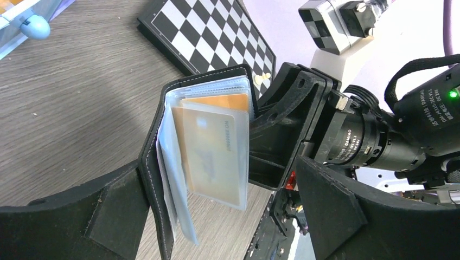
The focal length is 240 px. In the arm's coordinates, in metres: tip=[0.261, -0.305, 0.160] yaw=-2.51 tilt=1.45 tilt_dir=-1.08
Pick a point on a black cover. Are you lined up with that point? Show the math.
Black cover: pixel (149, 167)
Going straight down, the gripper lands at: (114, 195)
Offset right in the image ≈ -0.043 m (measured in the arm's xy plane; from this camera angle, the point appears right of the landing spot)
Offset up in the image ≈ -0.015 m (measured in the arm's xy plane; from this camera angle, the point appears above the landing spot)
Image right, in the arm's axes = (cos(yaw), sin(yaw)) = (cos(-2.51), sin(-2.51)) = (-0.807, -0.590)
Image up, in the arm's axes = (-sin(yaw), cos(yaw)) = (0.590, -0.807)
Move = offset right · image right + offset up · image up = -0.043 · (-0.807, -0.590) + (-0.015) · (0.590, -0.807) = (0.026, 0.037) m
Goal = tip + move = (0.261, -0.305) + (0.026, 0.037) = (0.287, -0.268) m
Length of the move = √(0.026² + 0.037²) = 0.045 m
Lined up (within 0.02 m)? 0.045 ≥ 0.02, so no
